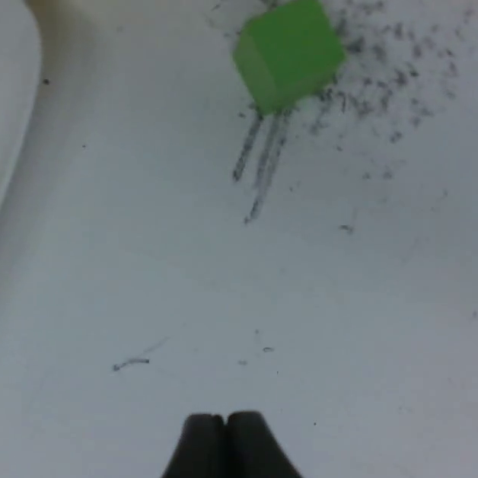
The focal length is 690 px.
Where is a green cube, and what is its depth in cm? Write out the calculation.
Location: (289, 54)
Edge pixels: (242, 77), (332, 30)
Size in pixels = √((332 - 242)² + (77 - 30)²) = 102 px
Real size ≈ 4.6 cm
Depth = focal length × real size / size in pixels = 690 × 4.6 / 102 = 31.1 cm
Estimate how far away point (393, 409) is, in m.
0.314
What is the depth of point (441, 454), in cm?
31.2
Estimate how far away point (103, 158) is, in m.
0.321
